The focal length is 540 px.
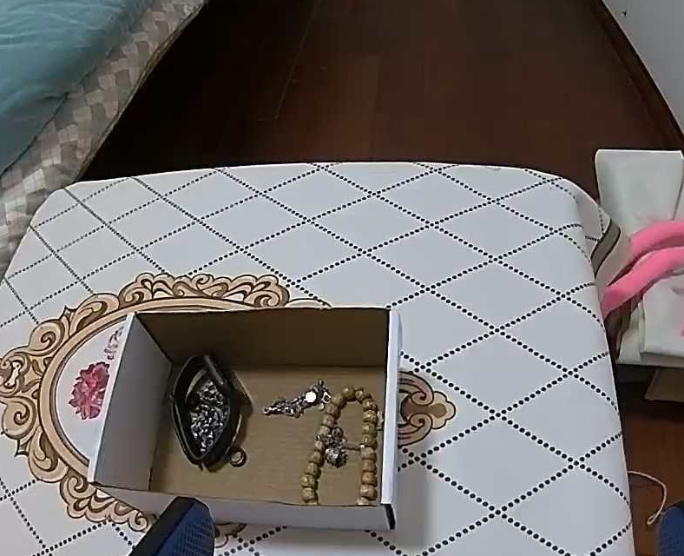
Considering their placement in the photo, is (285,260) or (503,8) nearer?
(285,260)

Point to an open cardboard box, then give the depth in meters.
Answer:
(121, 403), 0.316 meters

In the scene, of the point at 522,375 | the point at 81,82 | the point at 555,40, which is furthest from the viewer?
the point at 555,40

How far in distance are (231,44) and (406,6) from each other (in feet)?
1.959

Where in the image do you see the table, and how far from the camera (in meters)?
[483, 367], 0.362 meters

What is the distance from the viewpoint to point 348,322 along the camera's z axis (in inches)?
13.04

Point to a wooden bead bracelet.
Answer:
(343, 442)

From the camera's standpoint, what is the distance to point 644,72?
1.233 metres

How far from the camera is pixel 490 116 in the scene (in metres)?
1.252

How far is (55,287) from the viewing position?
0.461 metres

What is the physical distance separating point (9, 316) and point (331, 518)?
377 millimetres

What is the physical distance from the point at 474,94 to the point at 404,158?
0.320 m

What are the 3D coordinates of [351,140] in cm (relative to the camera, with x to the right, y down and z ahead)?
(1.6, -32.4, 123.5)

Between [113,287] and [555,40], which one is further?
[555,40]

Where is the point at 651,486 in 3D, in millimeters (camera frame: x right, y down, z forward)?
(470, 314, 676)

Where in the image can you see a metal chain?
[211,410]

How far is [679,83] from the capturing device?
1.037m

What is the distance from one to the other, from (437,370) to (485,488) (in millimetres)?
90

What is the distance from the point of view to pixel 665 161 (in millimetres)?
783

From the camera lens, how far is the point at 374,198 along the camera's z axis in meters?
0.473

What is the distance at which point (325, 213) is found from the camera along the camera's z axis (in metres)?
0.469
